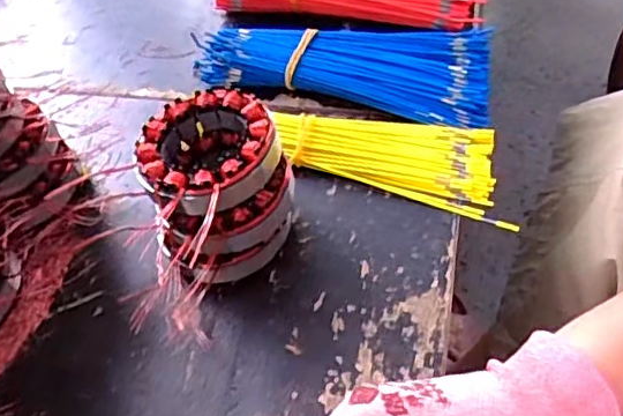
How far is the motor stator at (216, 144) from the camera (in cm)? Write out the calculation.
Edges: (134, 151), (281, 151)
Physical span ≈ 9.3 cm
Span in the image = 281 - 134 = 147 px
Focal length ≈ 660 px
Distance from the camera = focal length · physical span / span in the image = 660 · 9.3 / 147 = 41.8 cm
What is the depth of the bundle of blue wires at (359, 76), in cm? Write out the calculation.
Edges: (196, 76), (489, 76)
Physical span ≈ 24.9 cm
Span in the image = 489 - 196 = 293 px
Distance from the camera = focal length · physical span / span in the image = 660 · 24.9 / 293 = 56.1 cm
